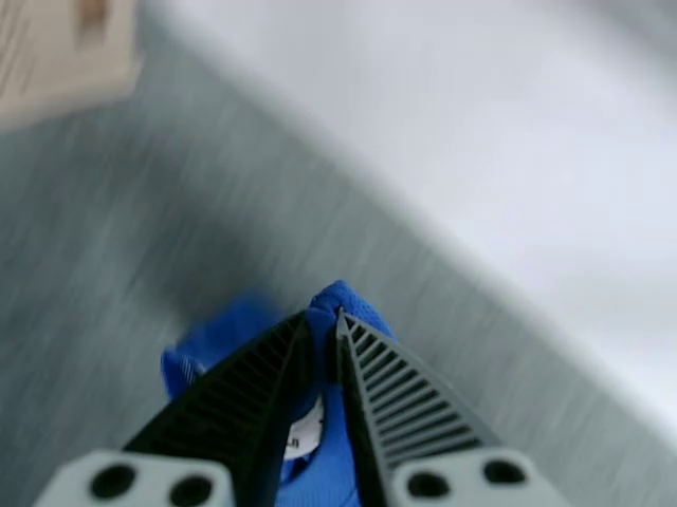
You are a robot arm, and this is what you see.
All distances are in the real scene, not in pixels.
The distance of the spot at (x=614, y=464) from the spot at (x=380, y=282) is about 24 centimeters.
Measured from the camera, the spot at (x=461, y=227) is 40 centimeters away.
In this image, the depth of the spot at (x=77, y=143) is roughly 32 centimeters.
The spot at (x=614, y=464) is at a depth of 38 centimeters.
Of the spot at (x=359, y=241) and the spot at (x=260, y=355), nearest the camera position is the spot at (x=260, y=355).
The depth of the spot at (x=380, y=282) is 37 centimeters.
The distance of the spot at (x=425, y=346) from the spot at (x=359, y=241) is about 9 centimeters.
